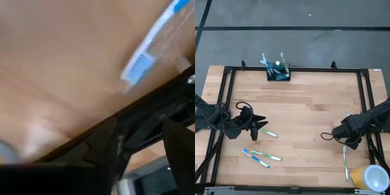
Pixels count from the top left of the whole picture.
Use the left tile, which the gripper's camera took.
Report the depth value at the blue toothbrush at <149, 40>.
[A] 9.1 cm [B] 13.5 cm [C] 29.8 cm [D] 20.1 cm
B
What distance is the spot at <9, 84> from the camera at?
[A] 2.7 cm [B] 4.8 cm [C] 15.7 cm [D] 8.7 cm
C
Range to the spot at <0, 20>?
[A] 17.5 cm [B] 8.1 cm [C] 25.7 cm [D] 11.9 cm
D
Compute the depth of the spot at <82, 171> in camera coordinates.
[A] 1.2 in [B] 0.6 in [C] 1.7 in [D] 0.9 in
C
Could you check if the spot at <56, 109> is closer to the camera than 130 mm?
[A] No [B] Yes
A
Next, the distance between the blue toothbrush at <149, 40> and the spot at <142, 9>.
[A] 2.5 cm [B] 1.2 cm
A
